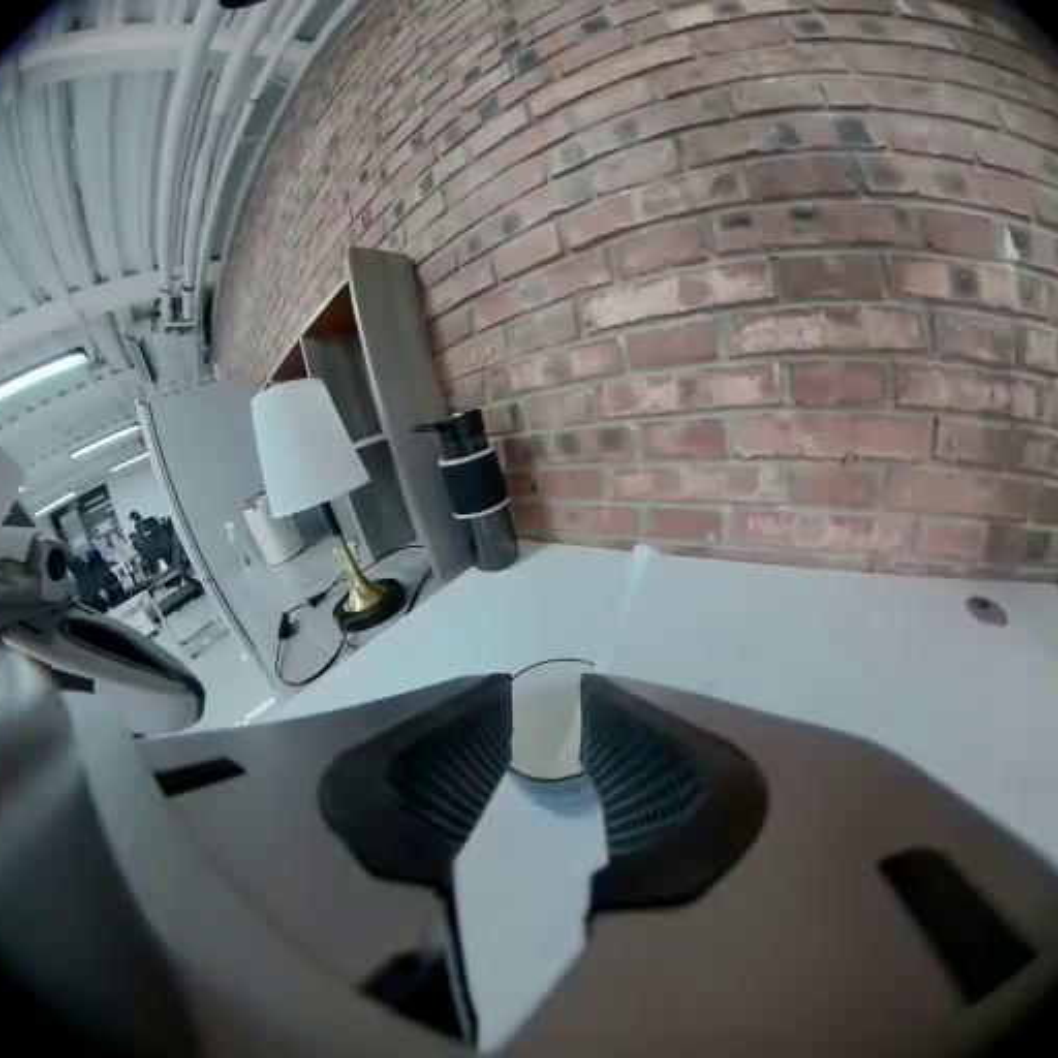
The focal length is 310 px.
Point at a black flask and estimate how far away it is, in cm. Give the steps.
Location: (476, 490)
Edges: (449, 418), (508, 566)
Apparent size = √((508 - 449)² + (566 - 418)²) = 159 px
Physical size ≈ 24.2 cm
Depth = focal length × physical size / apparent size = 310 × 24.2 / 159 = 47.2 cm
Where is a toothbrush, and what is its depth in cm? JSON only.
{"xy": [629, 587], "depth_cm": 39.4}
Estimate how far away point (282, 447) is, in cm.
34.2
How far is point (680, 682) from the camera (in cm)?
25.0
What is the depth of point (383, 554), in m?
0.70
